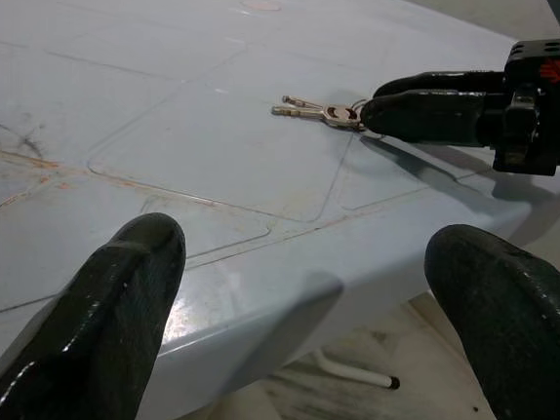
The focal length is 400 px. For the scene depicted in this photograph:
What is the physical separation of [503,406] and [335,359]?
91.7 cm

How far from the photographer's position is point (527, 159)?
7.69 inches

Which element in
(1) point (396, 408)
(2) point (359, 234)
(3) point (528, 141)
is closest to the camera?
(2) point (359, 234)

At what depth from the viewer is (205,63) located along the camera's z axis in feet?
0.908

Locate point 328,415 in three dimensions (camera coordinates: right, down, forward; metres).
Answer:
(0.103, 0.437, 0.842)

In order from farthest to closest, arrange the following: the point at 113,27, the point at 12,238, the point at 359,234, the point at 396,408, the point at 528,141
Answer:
the point at 396,408, the point at 113,27, the point at 528,141, the point at 359,234, the point at 12,238

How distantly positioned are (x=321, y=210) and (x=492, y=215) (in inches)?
3.36

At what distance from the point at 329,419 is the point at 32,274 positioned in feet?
2.801

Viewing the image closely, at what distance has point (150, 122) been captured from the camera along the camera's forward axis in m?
0.199

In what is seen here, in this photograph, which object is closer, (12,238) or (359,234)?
(12,238)

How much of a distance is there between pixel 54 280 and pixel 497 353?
116mm

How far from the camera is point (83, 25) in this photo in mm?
298

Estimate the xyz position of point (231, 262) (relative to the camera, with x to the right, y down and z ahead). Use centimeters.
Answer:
(-1.6, 1.8, 13.5)

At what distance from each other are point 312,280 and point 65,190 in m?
0.098

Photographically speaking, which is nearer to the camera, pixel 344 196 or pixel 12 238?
pixel 12 238

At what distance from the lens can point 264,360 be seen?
0.451ft

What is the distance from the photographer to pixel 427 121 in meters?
0.209

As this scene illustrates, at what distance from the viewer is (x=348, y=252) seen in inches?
5.86

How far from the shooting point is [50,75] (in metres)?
0.222

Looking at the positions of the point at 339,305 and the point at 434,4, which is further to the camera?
the point at 434,4

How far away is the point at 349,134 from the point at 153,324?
0.172 metres

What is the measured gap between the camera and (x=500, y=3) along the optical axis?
822mm

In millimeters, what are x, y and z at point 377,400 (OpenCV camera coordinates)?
(215, 423, 876)
